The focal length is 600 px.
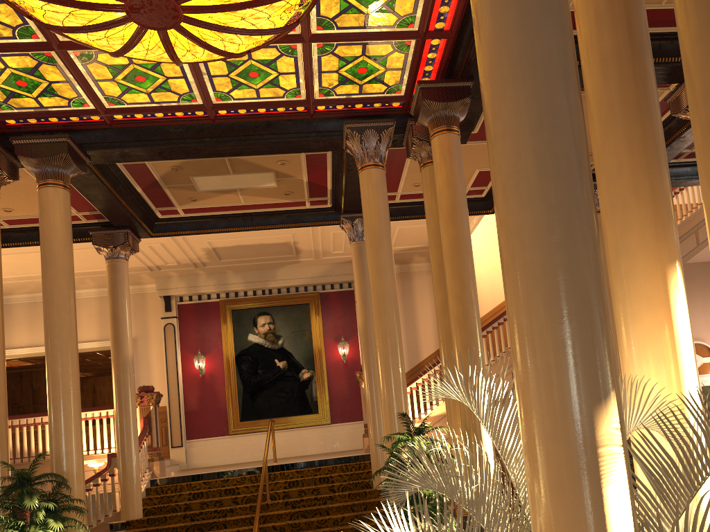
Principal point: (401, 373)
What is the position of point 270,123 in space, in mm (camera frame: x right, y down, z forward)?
(-1781, -3274, 7899)

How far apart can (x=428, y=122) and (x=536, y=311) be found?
592cm

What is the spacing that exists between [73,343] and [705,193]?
23.3ft

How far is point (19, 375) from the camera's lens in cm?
1705

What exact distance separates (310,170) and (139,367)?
27.0 ft

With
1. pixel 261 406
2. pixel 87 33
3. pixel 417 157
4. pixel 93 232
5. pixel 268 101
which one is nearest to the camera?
pixel 87 33

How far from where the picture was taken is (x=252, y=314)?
15.5 m

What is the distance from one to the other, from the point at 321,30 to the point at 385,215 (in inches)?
88.0

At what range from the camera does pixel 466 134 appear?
27.4ft

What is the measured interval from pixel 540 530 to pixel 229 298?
14.5 m

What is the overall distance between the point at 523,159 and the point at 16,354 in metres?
16.3

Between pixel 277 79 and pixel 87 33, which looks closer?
pixel 87 33

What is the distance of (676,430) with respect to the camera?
224 cm

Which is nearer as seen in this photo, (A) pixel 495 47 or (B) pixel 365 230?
(A) pixel 495 47

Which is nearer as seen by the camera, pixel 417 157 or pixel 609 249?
pixel 609 249

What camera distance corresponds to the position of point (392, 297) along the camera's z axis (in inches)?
302

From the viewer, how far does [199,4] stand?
500 cm

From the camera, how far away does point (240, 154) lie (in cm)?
822

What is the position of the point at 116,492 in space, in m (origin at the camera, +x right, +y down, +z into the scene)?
(-5.34, 2.25, 11.35)

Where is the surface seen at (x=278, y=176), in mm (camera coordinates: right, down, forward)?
(-2046, -3180, 9721)

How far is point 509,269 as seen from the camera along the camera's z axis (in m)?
2.09

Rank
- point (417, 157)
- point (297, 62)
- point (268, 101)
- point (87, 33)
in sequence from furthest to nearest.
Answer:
point (417, 157) → point (268, 101) → point (297, 62) → point (87, 33)

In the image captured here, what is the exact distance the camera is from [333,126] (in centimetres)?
802
